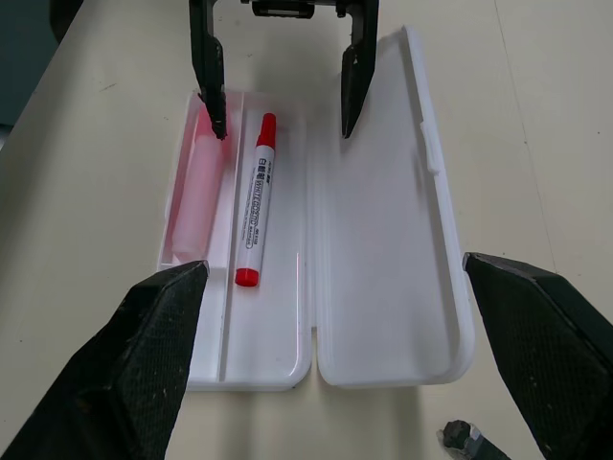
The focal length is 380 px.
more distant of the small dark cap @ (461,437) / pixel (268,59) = pixel (268,59)
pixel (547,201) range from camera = 33.5cm
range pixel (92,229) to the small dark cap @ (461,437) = 24.7cm
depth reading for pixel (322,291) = 23.5cm
